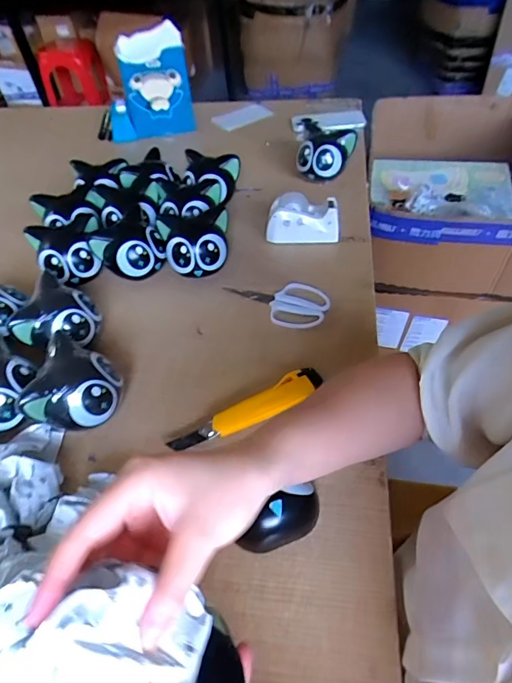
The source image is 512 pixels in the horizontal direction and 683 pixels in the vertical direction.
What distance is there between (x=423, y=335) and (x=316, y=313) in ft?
1.847

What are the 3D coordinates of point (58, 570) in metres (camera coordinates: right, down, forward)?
(-0.098, 0.113, 0.217)

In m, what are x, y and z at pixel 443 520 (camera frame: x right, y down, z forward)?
(0.138, 0.131, 0.322)

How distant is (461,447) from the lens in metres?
0.354

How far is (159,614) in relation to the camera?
21.9 cm

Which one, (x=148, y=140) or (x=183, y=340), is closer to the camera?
(x=183, y=340)

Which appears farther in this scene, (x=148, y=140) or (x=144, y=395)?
(x=148, y=140)

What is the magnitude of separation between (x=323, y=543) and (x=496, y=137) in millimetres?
1267

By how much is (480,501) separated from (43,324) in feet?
1.643

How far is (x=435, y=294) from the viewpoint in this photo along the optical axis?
95.9 cm

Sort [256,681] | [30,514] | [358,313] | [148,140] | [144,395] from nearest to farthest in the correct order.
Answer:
[256,681]
[30,514]
[144,395]
[358,313]
[148,140]

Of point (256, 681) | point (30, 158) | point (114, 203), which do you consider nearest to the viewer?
point (256, 681)

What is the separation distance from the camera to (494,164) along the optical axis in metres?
1.067

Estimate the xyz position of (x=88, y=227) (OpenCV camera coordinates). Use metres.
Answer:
(-0.259, -0.176, 0.676)

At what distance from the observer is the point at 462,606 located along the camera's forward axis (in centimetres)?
26.7

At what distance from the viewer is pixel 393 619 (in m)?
0.373

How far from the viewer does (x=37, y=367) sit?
1.690 ft

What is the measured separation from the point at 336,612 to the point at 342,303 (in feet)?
1.248

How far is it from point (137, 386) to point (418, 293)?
676 mm

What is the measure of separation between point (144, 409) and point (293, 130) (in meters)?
0.769

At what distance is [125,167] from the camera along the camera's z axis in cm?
78.1

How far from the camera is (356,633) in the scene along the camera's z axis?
1.204 feet

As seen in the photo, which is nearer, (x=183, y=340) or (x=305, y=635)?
(x=305, y=635)
